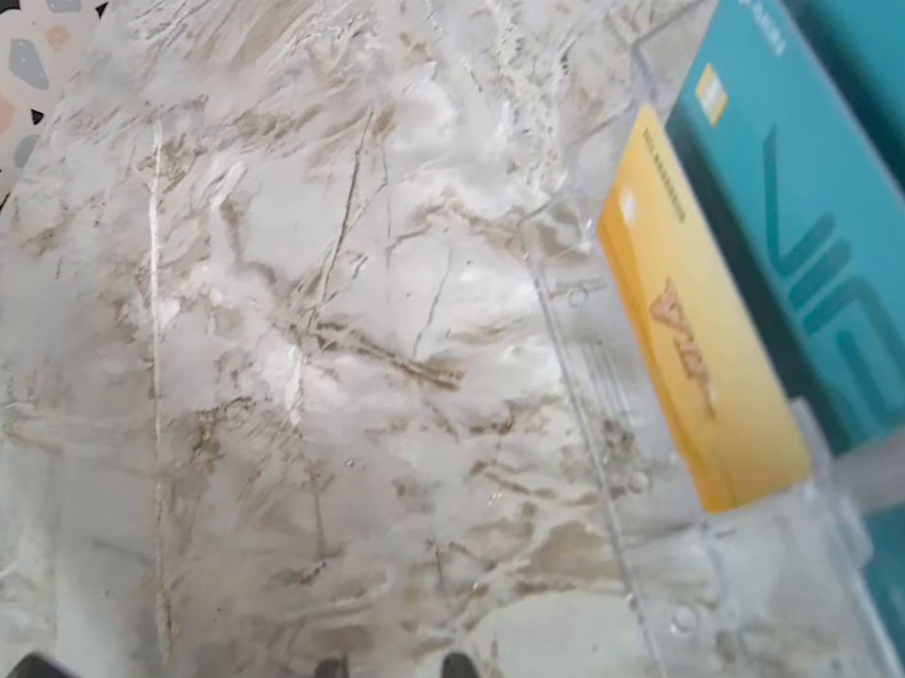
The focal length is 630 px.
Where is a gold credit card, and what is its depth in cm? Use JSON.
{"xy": [735, 433], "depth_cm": 13.3}
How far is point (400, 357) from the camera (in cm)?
25.4
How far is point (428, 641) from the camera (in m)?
0.216
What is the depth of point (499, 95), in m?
0.262
